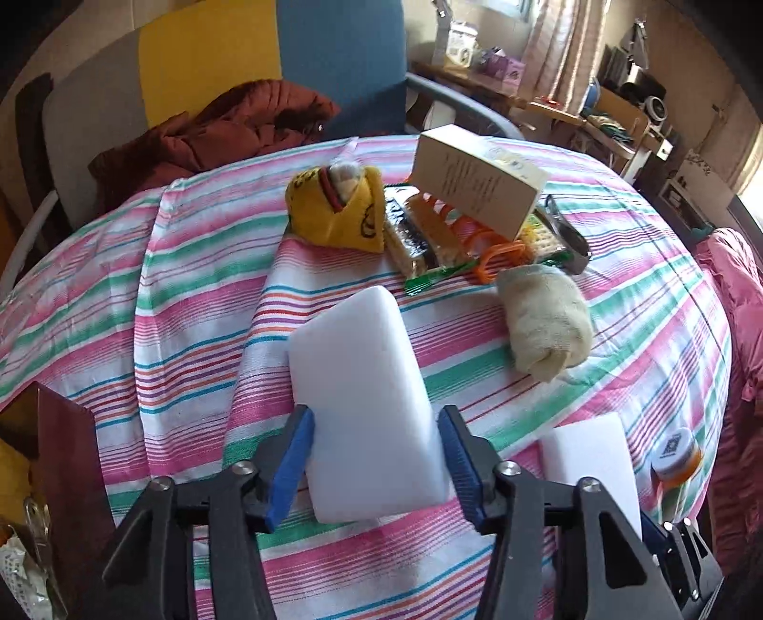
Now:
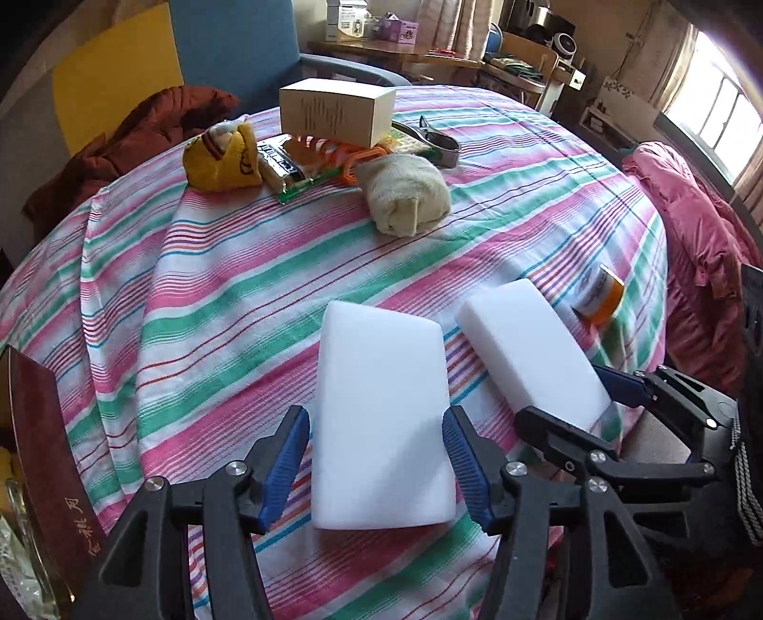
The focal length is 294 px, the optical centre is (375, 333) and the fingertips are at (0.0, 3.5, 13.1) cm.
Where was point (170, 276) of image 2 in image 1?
[267, 374]
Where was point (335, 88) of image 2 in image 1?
[484, 153]
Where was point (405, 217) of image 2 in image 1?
[551, 367]
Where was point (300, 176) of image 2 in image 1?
[433, 262]
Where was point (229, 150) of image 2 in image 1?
[352, 203]
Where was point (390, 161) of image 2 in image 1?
[542, 280]
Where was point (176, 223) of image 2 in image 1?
[274, 291]
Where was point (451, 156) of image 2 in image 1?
[583, 264]
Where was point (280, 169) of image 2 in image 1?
[411, 244]
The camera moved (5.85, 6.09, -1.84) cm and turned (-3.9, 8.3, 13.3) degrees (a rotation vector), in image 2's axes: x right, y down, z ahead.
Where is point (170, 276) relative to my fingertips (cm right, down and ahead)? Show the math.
In image 1: (267, 374)
Lens distortion: too large to triangulate
Estimated depth: about 14.6 cm
Right of the camera: about -12.6 cm
Down from the camera: about -3.5 cm
From the fingertips = (right, down, depth) - fingertips = (-12.6, -3.5, 14.6) - (0.0, 3.5, 13.1) = (-12.6, -7.0, 1.5) cm
Between the fingers? no
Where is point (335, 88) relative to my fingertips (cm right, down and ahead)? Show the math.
In image 1: (484, 153)
Lens distortion: too large to triangulate
Estimated depth: about 18.6 cm
Right of the camera: about -3.4 cm
Down from the camera: about -21.1 cm
From the fingertips = (right, down, depth) - fingertips = (-3.4, -21.1, 18.6) - (0.0, 3.5, 13.1) = (-3.4, -24.6, 5.5) cm
Between the fingers? no
